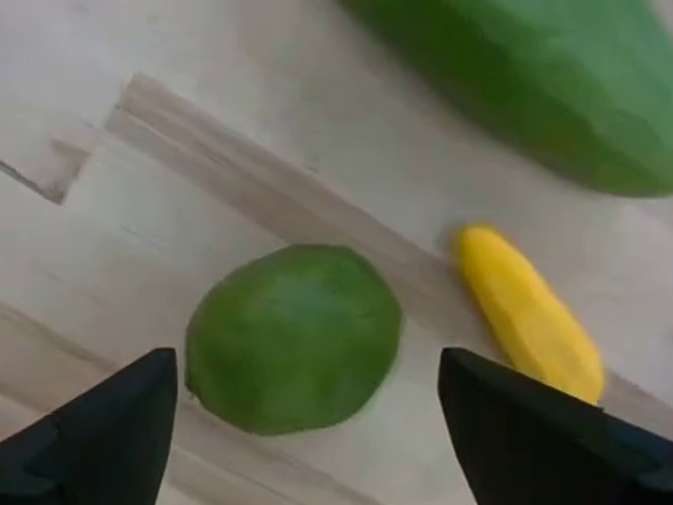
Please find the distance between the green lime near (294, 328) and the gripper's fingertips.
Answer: 1.1cm
